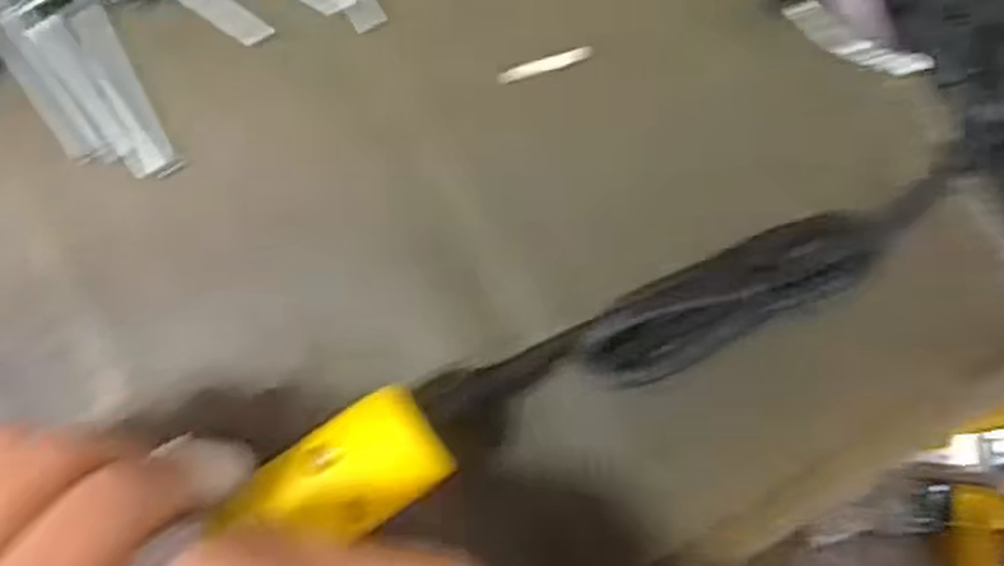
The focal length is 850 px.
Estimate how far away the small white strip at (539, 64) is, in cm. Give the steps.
Opposite edges: (497, 79), (592, 52)
Actual span ≈ 3.4 cm
Span in pixels = √((592 - 497)² + (79 - 52)²) = 99 px
Distance from the camera = focal length · actual span / span in pixels = 850 · 3.4 / 99 = 29.2 cm
